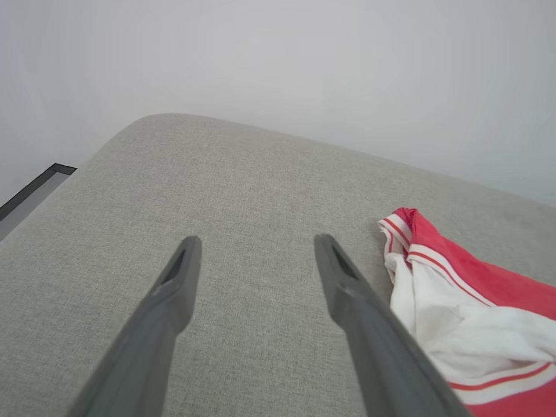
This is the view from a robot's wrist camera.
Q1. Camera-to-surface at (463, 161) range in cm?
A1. 66.5 cm.

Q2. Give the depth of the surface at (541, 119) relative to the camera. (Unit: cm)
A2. 58.8 cm.

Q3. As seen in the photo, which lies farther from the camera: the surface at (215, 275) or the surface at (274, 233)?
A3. The surface at (274, 233).

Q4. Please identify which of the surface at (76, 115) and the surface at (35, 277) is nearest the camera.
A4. The surface at (35, 277).

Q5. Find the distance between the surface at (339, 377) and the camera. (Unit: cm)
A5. 20.9 cm.

